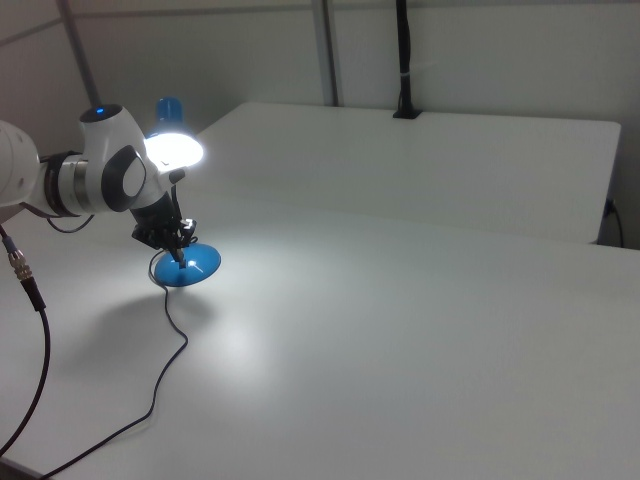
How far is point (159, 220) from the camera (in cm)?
110.9
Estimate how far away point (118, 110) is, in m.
0.97
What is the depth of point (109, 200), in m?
0.94
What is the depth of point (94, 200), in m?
0.93
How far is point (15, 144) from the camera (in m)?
0.71
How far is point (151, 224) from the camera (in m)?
1.11
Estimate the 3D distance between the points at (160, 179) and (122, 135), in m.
0.12
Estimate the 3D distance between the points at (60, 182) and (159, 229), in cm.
24.9
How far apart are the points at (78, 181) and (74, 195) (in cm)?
2.4
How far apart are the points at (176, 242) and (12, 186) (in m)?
0.48
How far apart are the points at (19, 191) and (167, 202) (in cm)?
38.7
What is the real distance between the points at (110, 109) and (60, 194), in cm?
15.8
